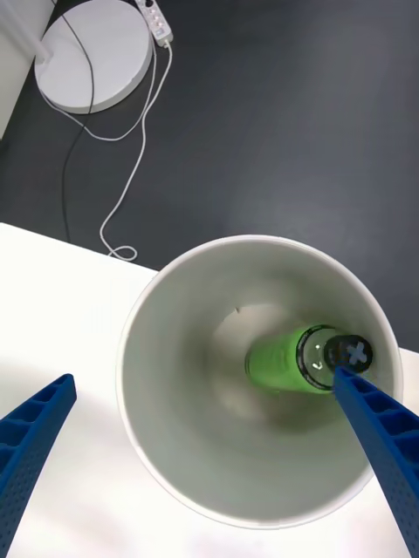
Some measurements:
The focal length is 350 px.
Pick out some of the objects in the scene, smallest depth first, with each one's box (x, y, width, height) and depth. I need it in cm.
- green bottle: [245, 324, 128, 70]; 28.5 cm
- white bucket: [117, 235, 285, 293]; 33.7 cm
- white power strip: [136, 0, 37, 46]; 149.4 cm
- white round lamp base: [35, 0, 117, 113]; 152.3 cm

